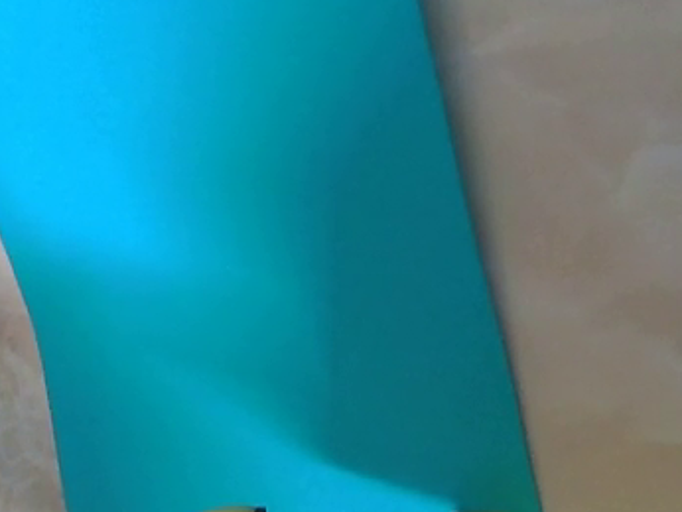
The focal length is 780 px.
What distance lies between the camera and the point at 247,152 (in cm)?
9.3

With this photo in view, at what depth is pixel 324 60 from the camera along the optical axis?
0.081 metres

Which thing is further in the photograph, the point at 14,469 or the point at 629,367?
the point at 14,469

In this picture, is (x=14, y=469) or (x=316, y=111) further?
(x=14, y=469)

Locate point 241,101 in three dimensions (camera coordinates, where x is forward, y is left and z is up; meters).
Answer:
(0.090, 0.012, 0.018)

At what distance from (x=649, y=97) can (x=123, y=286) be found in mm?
85

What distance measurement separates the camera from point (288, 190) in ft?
0.298

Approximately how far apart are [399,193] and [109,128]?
0.048 m

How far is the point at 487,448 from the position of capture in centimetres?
8.5

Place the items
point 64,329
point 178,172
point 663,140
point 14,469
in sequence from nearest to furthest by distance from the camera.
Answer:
point 663,140 < point 178,172 < point 64,329 < point 14,469

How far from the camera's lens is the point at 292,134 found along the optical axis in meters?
0.087

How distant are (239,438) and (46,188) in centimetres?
5.0

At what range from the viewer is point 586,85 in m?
0.064

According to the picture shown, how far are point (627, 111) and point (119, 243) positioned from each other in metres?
0.079

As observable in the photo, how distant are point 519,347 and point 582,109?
0.083ft

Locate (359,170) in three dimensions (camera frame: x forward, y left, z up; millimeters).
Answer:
(83, -2, 9)

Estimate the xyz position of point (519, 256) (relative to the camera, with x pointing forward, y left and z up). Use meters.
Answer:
(0.074, -0.017, 0.000)

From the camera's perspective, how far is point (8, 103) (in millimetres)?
122

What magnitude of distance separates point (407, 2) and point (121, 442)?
3.87 inches

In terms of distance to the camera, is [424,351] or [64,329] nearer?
[424,351]

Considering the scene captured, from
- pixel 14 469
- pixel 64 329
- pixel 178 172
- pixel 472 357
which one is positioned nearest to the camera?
pixel 472 357

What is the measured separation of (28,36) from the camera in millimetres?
112

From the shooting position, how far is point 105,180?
11.3cm
